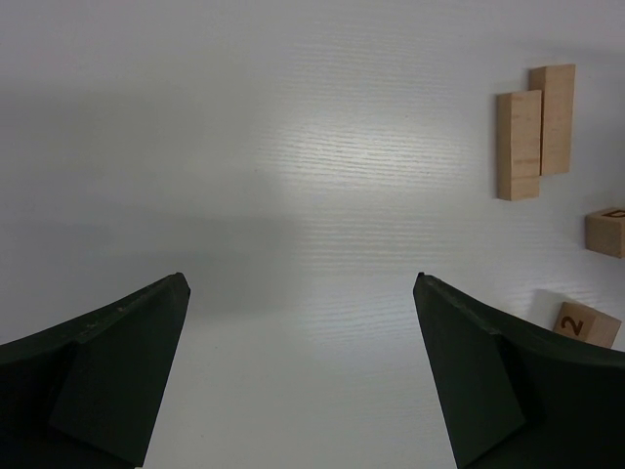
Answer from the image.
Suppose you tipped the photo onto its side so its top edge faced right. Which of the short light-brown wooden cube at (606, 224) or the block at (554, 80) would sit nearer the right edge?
the block
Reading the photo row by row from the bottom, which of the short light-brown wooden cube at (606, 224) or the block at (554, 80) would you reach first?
the short light-brown wooden cube
